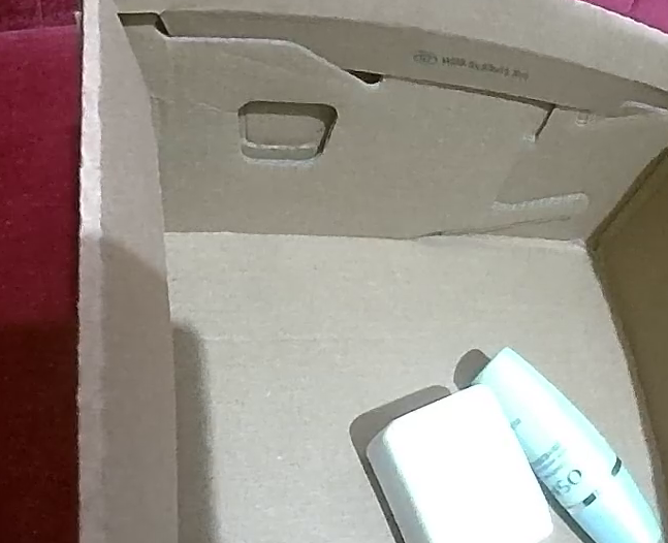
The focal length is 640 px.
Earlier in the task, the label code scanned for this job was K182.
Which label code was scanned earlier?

K182

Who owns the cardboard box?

Can't tell from the photo.

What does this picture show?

An open cardboard box on a red surface, holding a white rounded block-like object and a pale tube-shaped item.

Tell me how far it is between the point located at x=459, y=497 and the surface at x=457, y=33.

That's roughly 0.131 m.

